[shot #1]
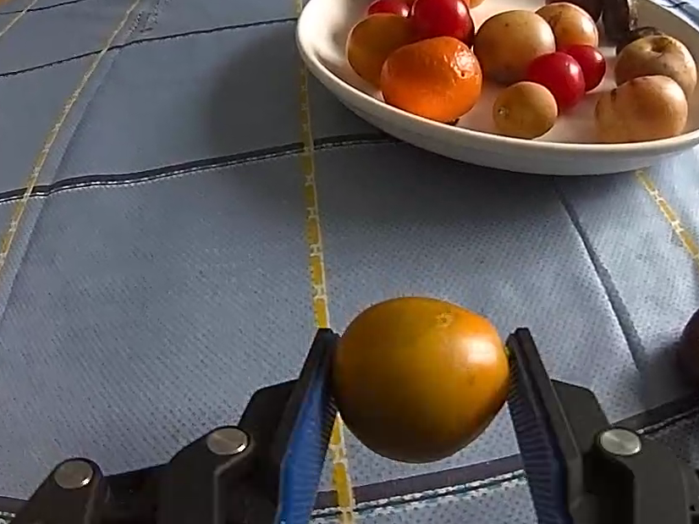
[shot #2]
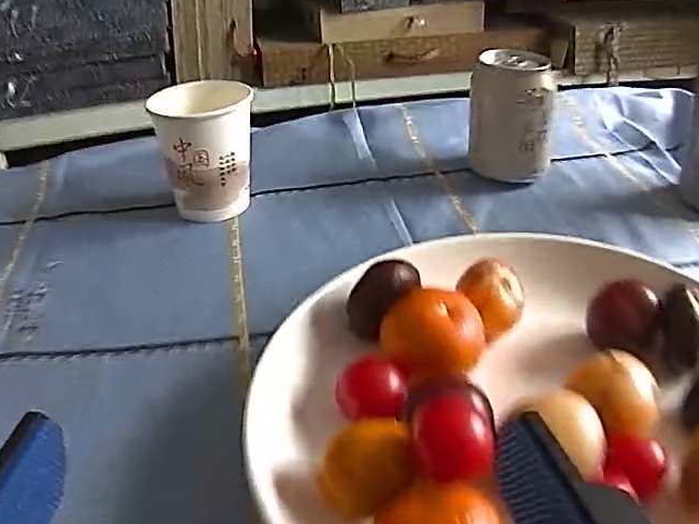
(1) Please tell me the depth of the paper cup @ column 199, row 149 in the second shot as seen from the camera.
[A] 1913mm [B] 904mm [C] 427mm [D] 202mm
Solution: [C]
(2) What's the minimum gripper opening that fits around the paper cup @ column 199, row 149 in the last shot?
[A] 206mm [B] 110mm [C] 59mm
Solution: [C]
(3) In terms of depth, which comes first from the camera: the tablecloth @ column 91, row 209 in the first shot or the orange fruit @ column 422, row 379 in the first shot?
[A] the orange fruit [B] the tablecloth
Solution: [A]
